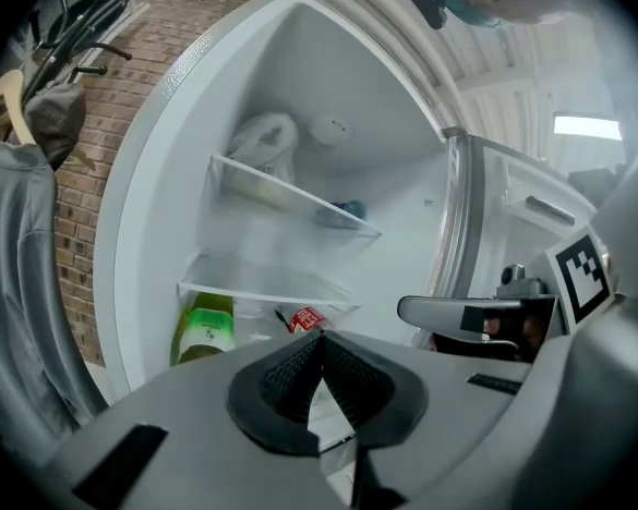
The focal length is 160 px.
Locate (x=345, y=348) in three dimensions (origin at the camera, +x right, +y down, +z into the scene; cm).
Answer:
(1.4, 5.1, 8.2)

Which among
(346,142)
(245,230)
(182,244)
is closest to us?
(182,244)

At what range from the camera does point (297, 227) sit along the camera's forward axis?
58.2 centimetres

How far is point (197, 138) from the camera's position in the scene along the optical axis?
121mm

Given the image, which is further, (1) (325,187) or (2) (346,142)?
(1) (325,187)

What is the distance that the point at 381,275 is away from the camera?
1.321 ft

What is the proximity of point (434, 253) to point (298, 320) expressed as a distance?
37.7 cm

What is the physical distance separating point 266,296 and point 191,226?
0.171 metres

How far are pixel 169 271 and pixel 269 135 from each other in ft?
1.040

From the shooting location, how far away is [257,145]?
0.309 metres

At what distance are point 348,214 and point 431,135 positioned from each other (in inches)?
10.39

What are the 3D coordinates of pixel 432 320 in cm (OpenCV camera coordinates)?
(9.2, 5.4, 11.3)

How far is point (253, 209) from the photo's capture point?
0.494 m

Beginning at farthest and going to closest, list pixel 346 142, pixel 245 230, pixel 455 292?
pixel 245 230, pixel 346 142, pixel 455 292

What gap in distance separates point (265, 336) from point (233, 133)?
0.535m

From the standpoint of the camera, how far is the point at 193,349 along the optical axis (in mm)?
184

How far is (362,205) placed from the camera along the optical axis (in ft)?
1.553

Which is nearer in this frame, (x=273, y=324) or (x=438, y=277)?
(x=438, y=277)

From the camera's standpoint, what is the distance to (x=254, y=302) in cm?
54.2

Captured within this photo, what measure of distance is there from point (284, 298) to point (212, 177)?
25.7 cm

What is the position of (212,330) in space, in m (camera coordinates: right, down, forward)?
(-0.170, 0.122, 0.225)

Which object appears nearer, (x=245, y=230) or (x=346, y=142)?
(x=346, y=142)

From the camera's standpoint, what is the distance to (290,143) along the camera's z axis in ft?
1.088
